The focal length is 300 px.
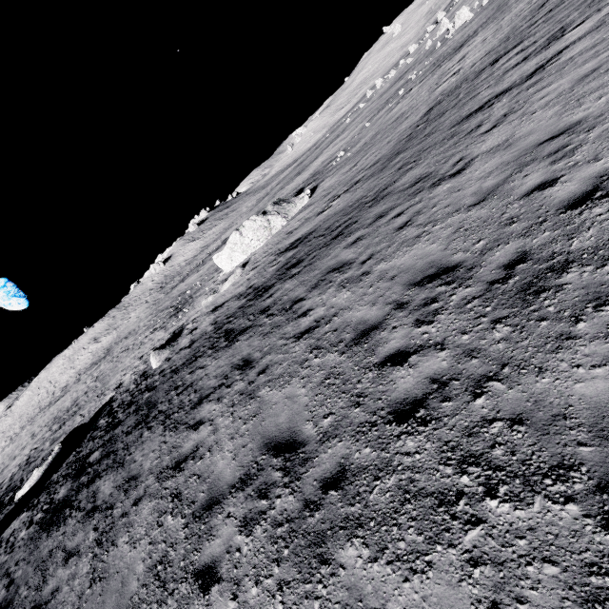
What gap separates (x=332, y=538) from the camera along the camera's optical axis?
343 centimetres

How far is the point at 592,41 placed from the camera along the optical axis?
8172mm

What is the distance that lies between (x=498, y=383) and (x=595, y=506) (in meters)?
1.33

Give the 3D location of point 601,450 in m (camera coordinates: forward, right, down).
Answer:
(2.43, 2.37, 1.17)

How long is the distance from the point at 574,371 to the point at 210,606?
16.6 ft

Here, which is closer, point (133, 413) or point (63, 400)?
point (133, 413)

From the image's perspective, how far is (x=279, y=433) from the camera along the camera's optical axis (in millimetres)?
5496

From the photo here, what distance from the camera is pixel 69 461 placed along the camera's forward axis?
14.8 m

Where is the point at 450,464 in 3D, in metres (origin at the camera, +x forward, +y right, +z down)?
(3.13, 1.50, 1.65)

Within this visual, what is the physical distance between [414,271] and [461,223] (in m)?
1.46

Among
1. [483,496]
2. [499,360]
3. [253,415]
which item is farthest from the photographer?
[253,415]

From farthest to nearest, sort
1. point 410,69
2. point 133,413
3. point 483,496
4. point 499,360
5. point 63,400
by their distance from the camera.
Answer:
point 63,400
point 410,69
point 133,413
point 499,360
point 483,496

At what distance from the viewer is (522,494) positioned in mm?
2566

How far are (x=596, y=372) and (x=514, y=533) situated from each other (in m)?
1.64

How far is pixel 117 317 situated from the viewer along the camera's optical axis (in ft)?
235

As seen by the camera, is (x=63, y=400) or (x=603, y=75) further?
(x=63, y=400)

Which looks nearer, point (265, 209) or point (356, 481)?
point (356, 481)

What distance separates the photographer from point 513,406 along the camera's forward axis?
3.13 m

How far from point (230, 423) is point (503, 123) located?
35.6 feet

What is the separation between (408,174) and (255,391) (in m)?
9.50

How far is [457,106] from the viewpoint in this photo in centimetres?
1297

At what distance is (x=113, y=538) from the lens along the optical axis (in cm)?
666

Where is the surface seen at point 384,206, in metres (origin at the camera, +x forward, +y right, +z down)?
(10.73, 2.83, -3.47)
